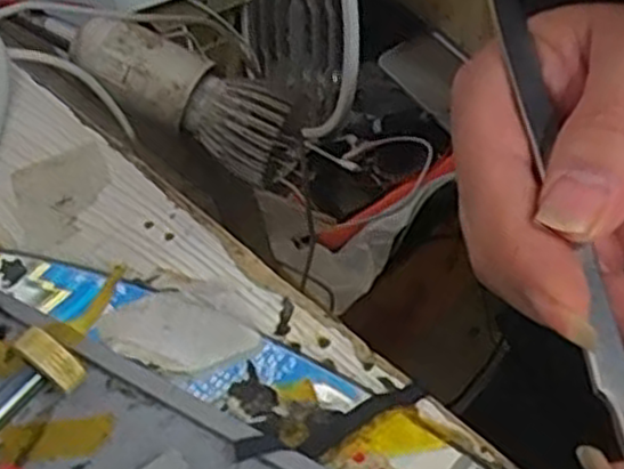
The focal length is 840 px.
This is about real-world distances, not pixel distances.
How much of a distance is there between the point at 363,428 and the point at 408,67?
0.732 meters

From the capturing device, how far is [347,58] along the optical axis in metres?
0.857

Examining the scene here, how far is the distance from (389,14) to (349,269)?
1.140 feet

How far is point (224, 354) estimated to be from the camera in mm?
222

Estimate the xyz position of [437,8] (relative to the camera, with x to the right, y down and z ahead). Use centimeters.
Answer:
(13.8, -24.7, 92.5)

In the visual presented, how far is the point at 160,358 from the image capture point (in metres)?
0.224

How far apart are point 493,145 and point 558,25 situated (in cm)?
4.7

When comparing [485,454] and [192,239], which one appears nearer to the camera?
[485,454]

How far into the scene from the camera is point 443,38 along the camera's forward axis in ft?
3.079

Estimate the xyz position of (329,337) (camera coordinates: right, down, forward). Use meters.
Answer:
(0.005, 0.028, 0.225)

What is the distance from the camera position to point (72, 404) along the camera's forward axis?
0.216 m

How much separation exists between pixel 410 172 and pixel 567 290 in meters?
0.712

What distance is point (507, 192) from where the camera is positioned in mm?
196

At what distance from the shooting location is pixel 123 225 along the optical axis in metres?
0.265

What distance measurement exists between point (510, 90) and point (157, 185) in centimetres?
11.7

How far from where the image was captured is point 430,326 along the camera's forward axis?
1.031 metres

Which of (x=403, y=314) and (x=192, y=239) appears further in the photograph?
(x=403, y=314)

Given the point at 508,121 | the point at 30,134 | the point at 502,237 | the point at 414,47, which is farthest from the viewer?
the point at 414,47

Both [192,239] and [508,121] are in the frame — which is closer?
[508,121]

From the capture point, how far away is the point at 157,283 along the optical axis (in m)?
0.247

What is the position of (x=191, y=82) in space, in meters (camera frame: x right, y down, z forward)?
(-0.050, -0.063, 0.360)

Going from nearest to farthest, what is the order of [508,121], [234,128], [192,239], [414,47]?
[508,121] < [192,239] < [234,128] < [414,47]

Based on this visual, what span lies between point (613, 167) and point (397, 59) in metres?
0.725
